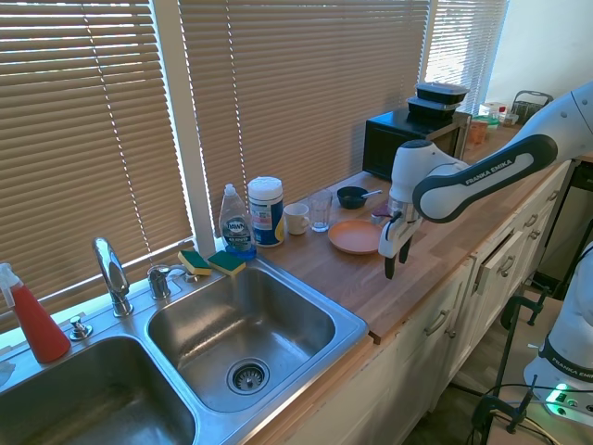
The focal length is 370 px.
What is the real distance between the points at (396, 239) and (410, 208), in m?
0.079
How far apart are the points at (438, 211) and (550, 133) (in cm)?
22.3
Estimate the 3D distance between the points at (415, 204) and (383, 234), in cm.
12.2
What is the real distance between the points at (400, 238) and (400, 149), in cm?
21.1
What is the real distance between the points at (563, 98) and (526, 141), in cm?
9.8
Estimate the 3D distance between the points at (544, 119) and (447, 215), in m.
0.229
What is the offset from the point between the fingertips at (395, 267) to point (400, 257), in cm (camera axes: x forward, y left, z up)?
2.4, -2.2, 2.5
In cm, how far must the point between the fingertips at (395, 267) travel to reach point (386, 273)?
5.0
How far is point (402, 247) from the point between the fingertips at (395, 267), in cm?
5.7
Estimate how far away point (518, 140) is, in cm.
65.4
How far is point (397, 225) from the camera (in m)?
0.859
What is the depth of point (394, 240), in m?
0.855
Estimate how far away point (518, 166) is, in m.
0.651
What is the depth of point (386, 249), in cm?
86.8
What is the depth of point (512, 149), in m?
0.648
